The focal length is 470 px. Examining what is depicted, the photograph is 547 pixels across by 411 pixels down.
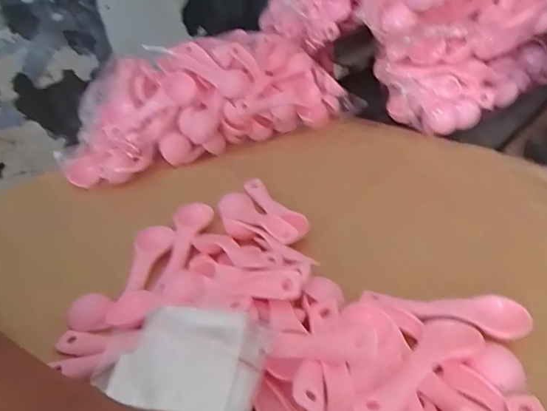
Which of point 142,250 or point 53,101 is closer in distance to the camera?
point 142,250

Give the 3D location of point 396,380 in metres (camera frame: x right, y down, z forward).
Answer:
(0.071, 0.101, 0.268)

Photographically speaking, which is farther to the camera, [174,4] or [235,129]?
[174,4]

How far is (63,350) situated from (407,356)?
0.248 meters

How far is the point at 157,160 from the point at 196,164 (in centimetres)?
4.5

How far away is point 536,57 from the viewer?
58.2 cm

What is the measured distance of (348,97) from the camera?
1.902ft

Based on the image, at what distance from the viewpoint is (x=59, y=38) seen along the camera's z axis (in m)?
1.016

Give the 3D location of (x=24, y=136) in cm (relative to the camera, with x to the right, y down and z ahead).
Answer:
(-54.8, -15.2, 103.5)

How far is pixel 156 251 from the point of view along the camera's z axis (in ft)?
1.370

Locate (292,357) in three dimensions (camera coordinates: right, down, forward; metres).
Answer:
(0.012, 0.092, 0.283)

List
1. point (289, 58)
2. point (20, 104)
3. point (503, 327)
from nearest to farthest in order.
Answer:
point (503, 327) → point (289, 58) → point (20, 104)

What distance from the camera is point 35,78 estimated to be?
1022 mm

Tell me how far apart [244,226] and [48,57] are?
2.723ft

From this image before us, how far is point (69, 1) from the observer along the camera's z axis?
1001 mm

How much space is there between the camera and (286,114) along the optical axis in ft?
1.881

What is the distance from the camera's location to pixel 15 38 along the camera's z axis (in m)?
0.979

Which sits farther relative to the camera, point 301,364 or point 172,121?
point 172,121

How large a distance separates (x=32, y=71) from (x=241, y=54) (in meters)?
0.660

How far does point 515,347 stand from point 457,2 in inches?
15.05

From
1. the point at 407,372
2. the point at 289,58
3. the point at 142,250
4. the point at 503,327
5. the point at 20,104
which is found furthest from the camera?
the point at 20,104

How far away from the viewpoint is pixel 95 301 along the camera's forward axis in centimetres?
37.7

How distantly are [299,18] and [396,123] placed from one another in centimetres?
19.9
